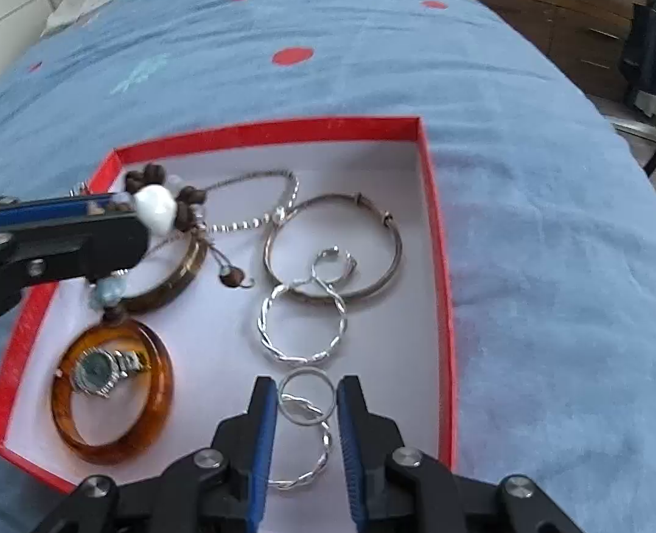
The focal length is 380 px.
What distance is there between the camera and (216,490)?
6.8 centimetres

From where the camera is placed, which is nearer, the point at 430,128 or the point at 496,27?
the point at 430,128

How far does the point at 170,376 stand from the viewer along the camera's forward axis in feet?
0.51

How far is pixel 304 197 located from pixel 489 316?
12.1cm

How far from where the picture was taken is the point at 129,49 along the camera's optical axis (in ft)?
1.50

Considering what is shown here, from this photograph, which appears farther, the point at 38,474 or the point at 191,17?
the point at 191,17

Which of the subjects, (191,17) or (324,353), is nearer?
(324,353)

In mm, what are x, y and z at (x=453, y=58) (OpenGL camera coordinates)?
(127, 209, -318)

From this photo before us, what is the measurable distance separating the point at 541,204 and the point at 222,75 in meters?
0.31

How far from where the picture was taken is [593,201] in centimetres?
19.8

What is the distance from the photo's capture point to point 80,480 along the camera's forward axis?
12.5 cm

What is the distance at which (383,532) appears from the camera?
0.06 metres

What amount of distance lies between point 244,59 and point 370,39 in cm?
14.0

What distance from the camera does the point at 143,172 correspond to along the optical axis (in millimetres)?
124

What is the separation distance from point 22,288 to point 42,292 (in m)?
0.12

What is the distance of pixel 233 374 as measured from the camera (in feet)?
0.51

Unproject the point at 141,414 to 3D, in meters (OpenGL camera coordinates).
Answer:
(-0.081, -0.064, -0.139)
